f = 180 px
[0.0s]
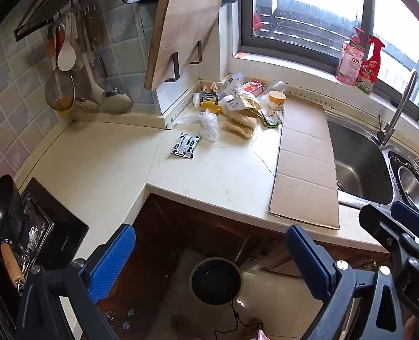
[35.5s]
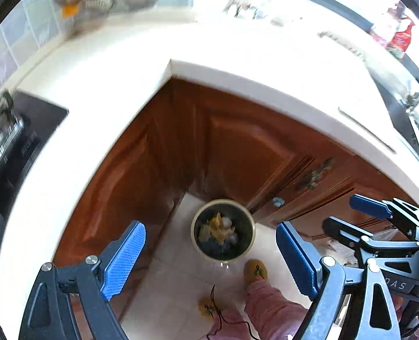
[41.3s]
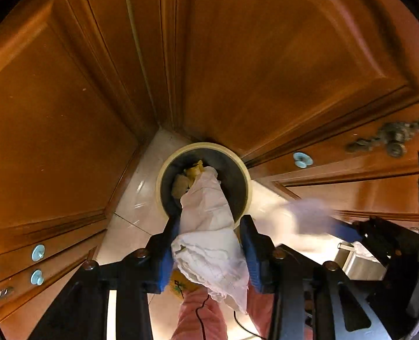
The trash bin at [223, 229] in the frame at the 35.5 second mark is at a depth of 78.0 cm.
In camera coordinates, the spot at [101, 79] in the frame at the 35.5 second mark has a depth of 22.1 cm.
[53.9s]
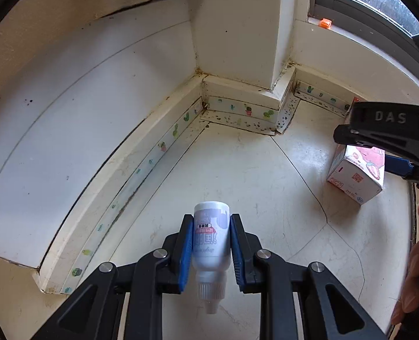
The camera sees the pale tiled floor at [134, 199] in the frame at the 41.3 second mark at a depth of 60.5 cm.
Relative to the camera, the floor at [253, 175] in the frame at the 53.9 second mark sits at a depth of 15.9 cm.
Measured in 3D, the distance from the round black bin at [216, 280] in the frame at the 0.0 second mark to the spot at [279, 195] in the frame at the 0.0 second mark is 75.1 cm.
